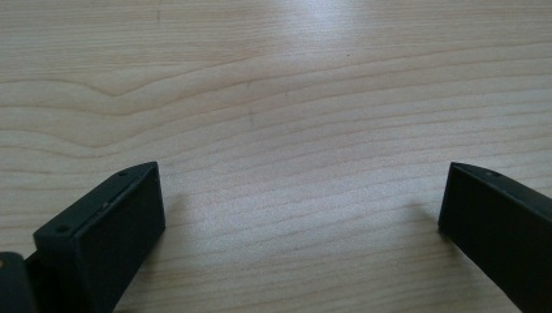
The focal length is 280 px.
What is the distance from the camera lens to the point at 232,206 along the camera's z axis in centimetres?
9.9

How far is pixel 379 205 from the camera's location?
99mm

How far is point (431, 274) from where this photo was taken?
8.9 centimetres

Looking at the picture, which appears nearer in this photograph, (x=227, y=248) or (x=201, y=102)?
(x=227, y=248)

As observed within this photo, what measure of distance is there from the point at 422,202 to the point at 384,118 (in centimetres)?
3.6

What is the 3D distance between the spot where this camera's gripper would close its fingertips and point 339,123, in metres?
0.025

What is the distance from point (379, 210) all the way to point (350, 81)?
0.058m

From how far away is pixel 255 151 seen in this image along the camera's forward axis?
0.355ft

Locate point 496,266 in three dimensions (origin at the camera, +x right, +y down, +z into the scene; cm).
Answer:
(5.4, 2.7, 6.8)

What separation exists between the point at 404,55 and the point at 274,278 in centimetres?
11.2

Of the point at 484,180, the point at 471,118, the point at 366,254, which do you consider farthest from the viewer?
the point at 471,118

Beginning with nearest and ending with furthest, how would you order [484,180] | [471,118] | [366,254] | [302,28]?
[484,180] → [366,254] → [471,118] → [302,28]

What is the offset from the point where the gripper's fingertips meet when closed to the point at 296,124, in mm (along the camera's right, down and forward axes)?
(-2, -19, 1)

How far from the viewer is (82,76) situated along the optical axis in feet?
0.410

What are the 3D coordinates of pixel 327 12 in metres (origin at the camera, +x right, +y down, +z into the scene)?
(0.027, -0.073, 0.143)

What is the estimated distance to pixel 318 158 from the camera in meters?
0.107

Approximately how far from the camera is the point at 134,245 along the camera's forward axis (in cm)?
7.1

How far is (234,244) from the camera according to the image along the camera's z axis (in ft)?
0.306

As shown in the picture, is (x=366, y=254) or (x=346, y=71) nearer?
(x=366, y=254)

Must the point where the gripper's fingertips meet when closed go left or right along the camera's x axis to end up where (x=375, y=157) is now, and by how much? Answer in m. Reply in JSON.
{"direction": "right", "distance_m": 0.028}

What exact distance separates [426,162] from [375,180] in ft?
0.072

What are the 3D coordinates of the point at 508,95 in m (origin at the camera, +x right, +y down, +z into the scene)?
(0.100, -0.026, 0.120)

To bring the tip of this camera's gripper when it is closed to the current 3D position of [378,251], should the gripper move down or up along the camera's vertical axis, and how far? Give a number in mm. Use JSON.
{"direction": "down", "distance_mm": 25}

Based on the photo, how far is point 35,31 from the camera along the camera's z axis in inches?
5.41

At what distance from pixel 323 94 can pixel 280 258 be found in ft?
0.226

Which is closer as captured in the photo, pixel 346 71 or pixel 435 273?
pixel 435 273

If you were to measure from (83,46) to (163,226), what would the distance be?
0.330ft
